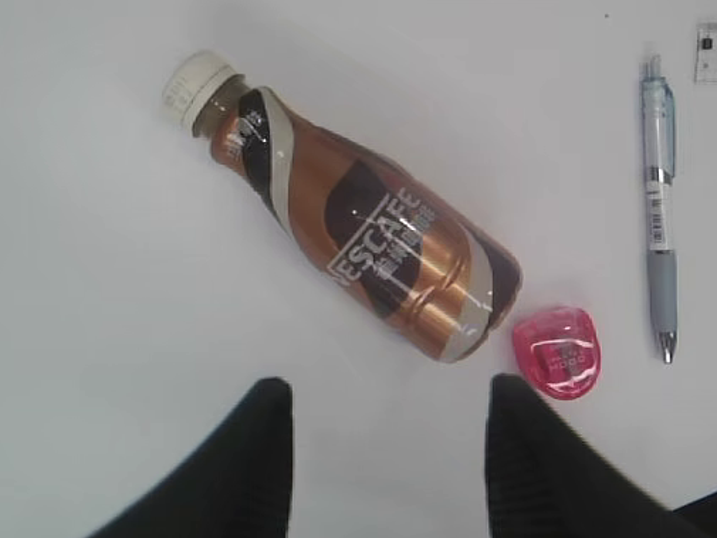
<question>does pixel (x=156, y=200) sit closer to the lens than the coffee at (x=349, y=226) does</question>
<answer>no</answer>
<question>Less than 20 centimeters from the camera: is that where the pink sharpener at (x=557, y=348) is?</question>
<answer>no</answer>
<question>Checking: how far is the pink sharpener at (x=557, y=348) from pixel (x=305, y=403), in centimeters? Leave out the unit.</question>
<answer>12.1</answer>
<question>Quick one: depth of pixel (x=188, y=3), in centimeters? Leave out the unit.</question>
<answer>31.8</answer>
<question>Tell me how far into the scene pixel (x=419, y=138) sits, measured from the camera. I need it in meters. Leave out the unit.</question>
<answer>0.330</answer>
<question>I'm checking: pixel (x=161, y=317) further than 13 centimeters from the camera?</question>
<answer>yes</answer>
